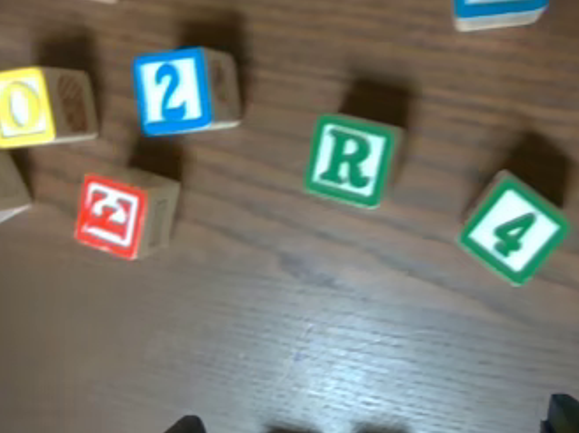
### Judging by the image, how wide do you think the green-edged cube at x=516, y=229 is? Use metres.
0.032 m

